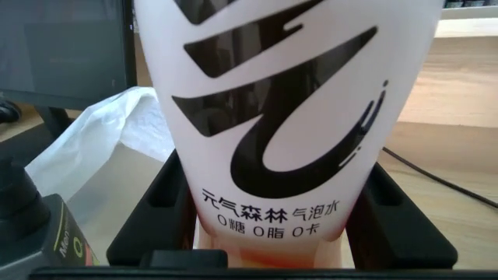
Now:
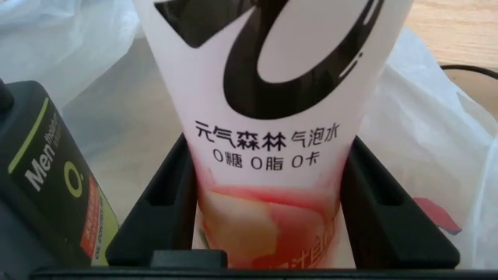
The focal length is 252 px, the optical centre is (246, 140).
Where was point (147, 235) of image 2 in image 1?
on the gripper
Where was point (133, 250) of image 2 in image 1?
on the gripper
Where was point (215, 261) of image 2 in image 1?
on the gripper
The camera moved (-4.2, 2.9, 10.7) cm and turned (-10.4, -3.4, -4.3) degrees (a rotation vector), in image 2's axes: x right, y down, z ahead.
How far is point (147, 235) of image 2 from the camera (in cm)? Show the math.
Match in image 1: it moves with the camera, so can't triangulate
Depth: about 6.8 cm
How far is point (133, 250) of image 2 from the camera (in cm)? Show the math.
Match in image 1: it moves with the camera, so can't triangulate
Depth: about 6.4 cm
